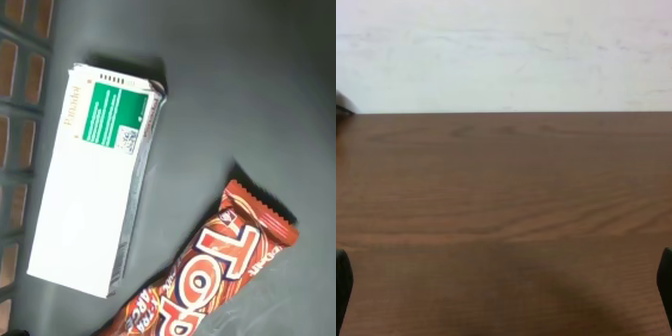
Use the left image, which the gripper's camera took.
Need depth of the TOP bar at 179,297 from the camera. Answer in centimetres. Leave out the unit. 23
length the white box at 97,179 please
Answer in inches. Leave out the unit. 6
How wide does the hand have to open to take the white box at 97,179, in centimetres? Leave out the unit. 5
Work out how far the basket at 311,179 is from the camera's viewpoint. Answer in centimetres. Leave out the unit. 24
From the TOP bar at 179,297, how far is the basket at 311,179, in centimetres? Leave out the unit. 11
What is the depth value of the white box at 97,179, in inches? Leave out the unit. 9
